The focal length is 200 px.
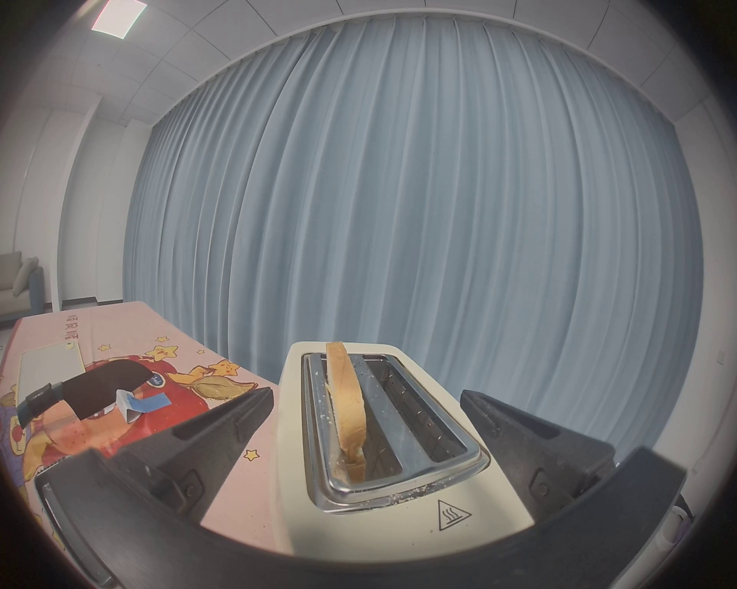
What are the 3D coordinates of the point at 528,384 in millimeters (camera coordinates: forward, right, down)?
(647, 667, 374)

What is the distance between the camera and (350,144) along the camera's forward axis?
2.490 feet

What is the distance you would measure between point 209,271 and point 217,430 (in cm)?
133.8

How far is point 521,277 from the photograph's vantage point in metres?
0.627

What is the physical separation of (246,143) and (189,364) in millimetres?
1235

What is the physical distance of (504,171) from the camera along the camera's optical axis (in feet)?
1.959

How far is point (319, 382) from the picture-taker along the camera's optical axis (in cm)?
14.2

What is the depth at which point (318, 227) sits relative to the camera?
2.689 feet

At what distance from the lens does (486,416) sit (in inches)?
2.80

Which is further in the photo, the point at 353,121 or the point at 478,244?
the point at 353,121

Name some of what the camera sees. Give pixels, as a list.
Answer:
- toaster [353, 534]

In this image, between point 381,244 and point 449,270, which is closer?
point 449,270

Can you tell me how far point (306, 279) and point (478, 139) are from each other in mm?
935

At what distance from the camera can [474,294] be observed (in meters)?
0.697

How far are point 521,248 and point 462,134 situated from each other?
1.651 ft

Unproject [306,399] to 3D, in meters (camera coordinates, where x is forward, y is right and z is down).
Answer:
(0.125, -0.043, 0.072)

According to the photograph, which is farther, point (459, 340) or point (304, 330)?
point (304, 330)

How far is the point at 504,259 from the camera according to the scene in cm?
63.2
